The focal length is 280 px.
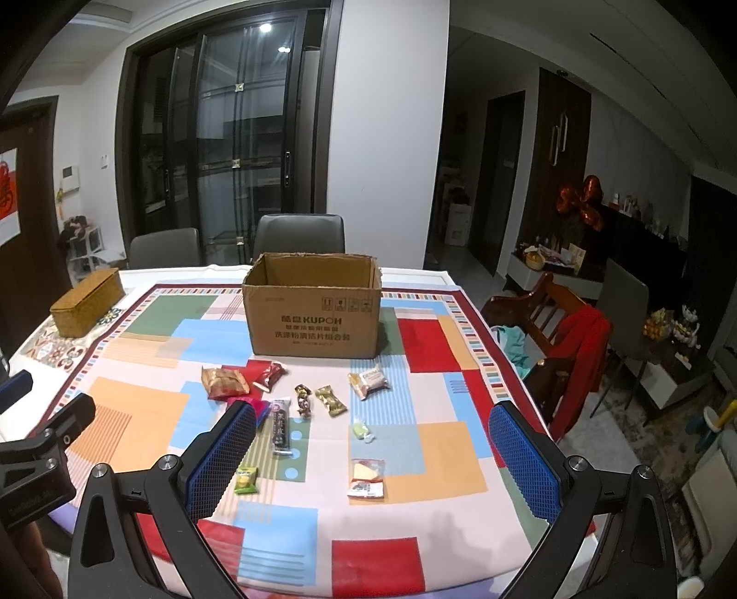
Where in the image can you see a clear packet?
(366, 477)

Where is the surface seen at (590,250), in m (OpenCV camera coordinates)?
(2.193, -0.669, 2.186)

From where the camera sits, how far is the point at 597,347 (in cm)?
57.9

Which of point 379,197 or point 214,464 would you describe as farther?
point 379,197

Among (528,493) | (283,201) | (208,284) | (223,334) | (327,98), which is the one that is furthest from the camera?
(283,201)

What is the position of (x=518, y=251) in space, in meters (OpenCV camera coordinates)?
(1.353, -0.613, 2.347)

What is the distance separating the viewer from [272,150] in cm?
138.0

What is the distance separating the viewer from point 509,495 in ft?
0.97

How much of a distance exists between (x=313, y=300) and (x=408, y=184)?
1.25 meters

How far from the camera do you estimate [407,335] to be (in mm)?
604

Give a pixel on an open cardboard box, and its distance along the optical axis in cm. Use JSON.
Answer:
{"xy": [316, 313], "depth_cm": 46.0}

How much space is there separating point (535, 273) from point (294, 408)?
233.5 centimetres

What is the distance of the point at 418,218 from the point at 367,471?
4.798 ft

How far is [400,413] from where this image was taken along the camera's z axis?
16.69 inches

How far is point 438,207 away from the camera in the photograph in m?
3.51

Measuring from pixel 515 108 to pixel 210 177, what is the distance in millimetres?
2976

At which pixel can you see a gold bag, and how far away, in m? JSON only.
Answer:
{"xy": [225, 381], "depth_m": 0.401}

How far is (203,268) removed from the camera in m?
0.85

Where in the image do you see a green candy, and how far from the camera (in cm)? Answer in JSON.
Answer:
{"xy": [245, 479], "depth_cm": 28.6}

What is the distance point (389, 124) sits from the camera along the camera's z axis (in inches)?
49.24

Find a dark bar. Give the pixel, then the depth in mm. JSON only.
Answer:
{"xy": [280, 425], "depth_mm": 365}

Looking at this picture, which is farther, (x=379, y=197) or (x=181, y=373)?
(x=379, y=197)

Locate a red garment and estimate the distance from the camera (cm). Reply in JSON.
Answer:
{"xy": [576, 350], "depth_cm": 63.2}
